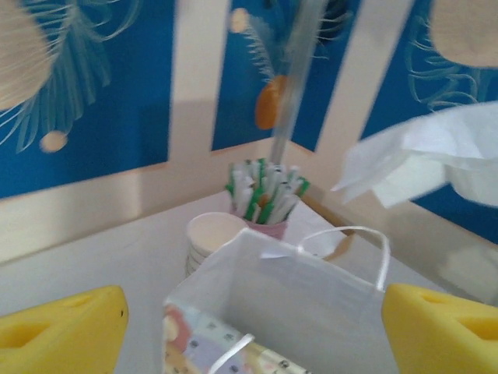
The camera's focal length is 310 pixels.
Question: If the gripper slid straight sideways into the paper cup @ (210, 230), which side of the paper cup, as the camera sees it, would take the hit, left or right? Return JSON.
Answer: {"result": "right"}

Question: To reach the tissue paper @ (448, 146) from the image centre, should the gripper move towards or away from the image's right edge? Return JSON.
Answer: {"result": "towards"}

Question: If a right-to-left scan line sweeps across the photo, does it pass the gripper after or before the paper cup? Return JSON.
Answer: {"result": "before"}

